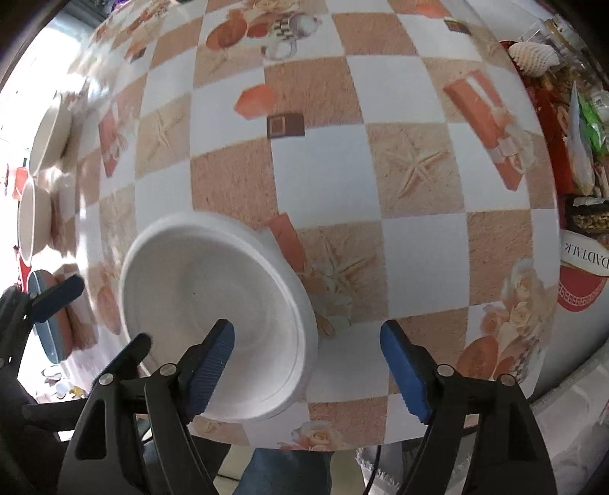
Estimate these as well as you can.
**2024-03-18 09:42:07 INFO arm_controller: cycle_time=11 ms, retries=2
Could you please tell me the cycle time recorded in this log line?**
11 ms

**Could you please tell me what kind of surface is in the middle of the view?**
A table with a checkered, patterned covering

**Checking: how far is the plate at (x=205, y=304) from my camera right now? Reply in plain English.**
The distance from the camera to the plate at (x=205, y=304) is 14.8 cm.

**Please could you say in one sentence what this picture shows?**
A gripper with blue-padded fingers is held over a checkered tabletop with a white bowl on it.

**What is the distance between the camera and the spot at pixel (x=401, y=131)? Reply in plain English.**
From the viewpoint of this photo, the spot at pixel (x=401, y=131) is 12.7 cm away.

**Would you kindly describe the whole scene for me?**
A wide-angle view looks down past dark gripper fingers with blue pads at a table covered in a white and tan checkered pattern with starfish, shells and flowers. A white round bowl sits on the table near the gripper, and more white bowls are at the left edge. Assorted packages and other items are visible beyond the table on the right.

